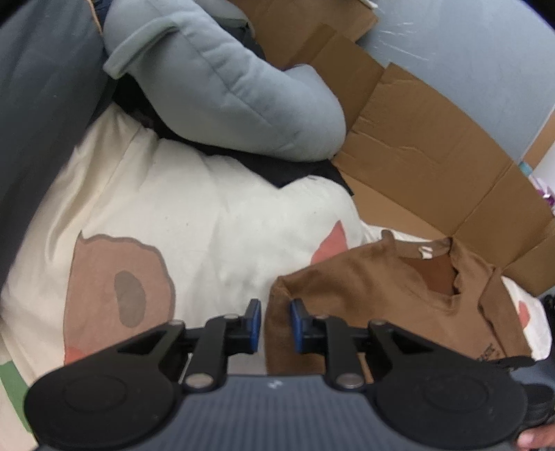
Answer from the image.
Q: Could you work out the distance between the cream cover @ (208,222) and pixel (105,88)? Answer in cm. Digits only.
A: 14.4
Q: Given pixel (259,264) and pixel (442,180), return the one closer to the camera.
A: pixel (259,264)
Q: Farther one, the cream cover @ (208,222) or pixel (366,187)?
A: pixel (366,187)
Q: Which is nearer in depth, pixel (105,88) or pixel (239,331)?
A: pixel (239,331)
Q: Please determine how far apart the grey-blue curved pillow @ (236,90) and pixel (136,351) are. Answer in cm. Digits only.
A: 16.4
